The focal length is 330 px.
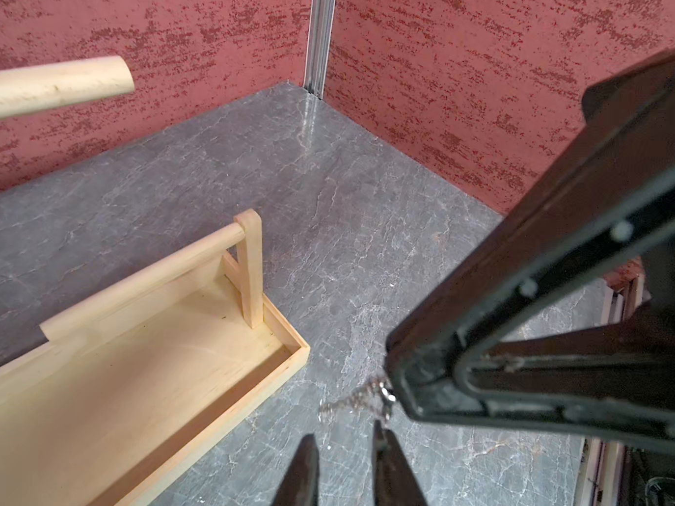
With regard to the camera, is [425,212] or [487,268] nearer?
[487,268]

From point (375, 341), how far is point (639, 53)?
49.3 centimetres

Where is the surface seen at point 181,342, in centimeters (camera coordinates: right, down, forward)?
(-16.1, 8.7, 34.6)

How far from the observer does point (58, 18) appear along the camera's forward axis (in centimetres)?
38.6

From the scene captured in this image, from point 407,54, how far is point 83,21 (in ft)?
1.601

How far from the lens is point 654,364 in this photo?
0.211ft

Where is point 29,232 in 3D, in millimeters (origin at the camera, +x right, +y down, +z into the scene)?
(-354, -21, 394)

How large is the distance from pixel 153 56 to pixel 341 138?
0.313 meters

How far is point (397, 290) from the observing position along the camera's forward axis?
17.38 inches

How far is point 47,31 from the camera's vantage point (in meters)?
0.385

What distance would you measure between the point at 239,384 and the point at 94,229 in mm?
260

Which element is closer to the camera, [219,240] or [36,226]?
[219,240]

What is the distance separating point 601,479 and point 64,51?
2.494 feet

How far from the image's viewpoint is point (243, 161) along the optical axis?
0.539 meters

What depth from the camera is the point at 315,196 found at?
1.716ft

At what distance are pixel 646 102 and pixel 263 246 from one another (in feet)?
1.360

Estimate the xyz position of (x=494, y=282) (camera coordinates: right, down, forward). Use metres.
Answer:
(0.029, 0.005, 0.060)

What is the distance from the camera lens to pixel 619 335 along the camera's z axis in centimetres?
7.4

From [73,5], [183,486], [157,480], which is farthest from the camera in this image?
[73,5]

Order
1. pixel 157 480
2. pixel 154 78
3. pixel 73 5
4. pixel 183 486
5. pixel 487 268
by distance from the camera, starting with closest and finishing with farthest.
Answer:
pixel 487 268 → pixel 157 480 → pixel 183 486 → pixel 73 5 → pixel 154 78

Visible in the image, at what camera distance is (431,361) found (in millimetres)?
66

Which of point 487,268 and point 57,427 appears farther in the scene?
point 57,427

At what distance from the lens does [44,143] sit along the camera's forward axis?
441mm
